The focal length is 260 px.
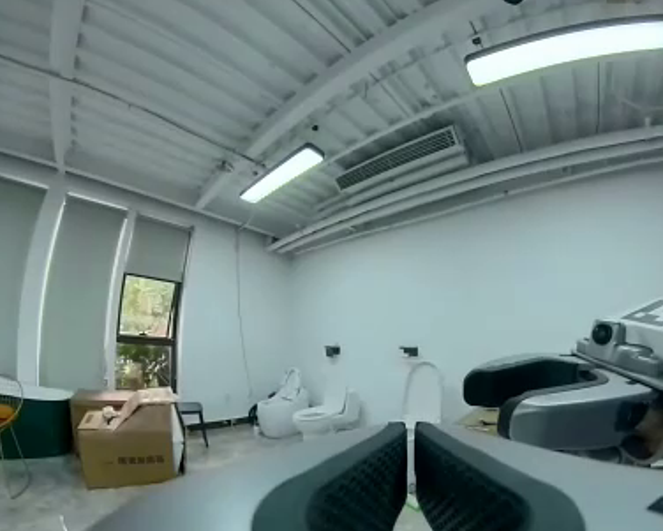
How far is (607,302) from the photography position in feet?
4.476

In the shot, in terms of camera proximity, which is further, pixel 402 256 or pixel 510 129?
pixel 402 256

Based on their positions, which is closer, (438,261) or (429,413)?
(429,413)

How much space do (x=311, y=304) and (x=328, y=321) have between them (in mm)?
464

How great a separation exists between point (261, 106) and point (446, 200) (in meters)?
1.975

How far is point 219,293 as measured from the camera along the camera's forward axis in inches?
148.51

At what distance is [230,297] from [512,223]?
12.056 feet

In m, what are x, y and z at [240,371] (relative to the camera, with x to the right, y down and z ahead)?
(-1.326, 1.456, 3.646)

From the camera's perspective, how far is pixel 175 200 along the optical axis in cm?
331.5

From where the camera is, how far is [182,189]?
3.374 metres

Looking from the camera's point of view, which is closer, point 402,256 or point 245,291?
point 402,256

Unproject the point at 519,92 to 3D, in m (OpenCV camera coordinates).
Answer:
(1.306, -1.354, 1.488)

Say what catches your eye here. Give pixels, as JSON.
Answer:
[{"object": "ceiling", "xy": [189, 11]}]

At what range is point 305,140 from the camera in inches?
96.60

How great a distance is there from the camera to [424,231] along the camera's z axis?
9.183ft

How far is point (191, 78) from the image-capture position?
1.824 metres

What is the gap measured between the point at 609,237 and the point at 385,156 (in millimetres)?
2085

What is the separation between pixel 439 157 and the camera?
2.017 meters
